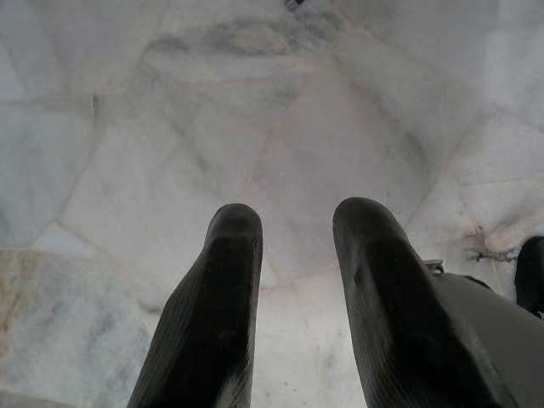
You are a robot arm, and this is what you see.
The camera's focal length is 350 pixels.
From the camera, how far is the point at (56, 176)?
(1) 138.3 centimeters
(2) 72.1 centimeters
(2)
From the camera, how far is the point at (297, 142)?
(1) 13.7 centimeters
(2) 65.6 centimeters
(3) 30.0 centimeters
(2)
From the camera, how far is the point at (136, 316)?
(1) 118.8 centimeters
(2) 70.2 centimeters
(2)
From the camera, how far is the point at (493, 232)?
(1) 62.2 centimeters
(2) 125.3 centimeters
(1)
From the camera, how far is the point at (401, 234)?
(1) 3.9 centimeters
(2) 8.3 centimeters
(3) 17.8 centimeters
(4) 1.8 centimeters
(2)
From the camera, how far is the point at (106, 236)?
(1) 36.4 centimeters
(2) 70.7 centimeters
(2)
